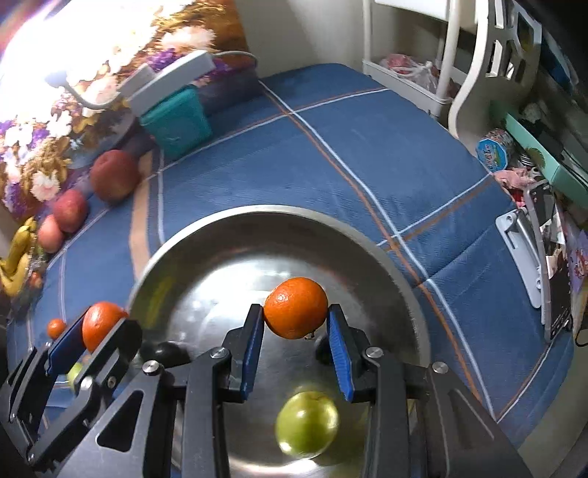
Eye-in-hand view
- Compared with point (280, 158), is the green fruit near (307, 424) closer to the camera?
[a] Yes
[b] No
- a
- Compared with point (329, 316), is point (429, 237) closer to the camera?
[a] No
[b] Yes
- a
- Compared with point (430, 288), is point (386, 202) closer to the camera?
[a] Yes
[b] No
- b
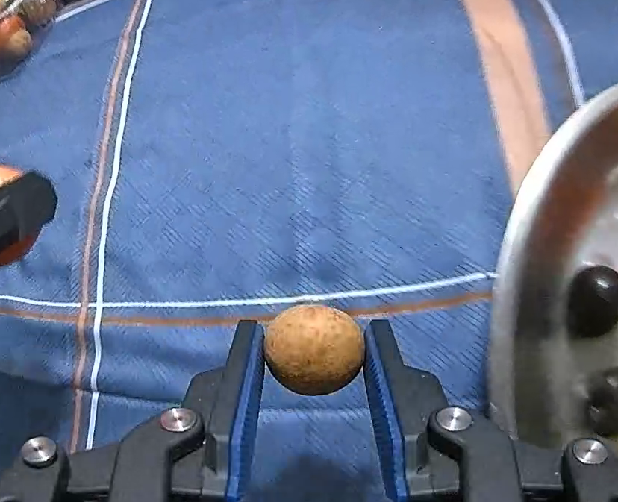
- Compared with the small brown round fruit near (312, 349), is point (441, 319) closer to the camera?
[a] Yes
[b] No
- b
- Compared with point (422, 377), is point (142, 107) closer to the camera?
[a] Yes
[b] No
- b
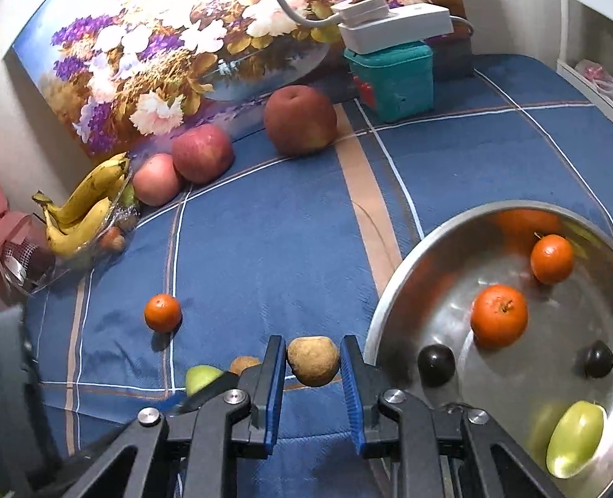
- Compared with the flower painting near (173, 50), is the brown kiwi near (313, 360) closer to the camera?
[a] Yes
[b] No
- a
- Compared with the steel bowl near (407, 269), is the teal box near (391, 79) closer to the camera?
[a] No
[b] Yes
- a
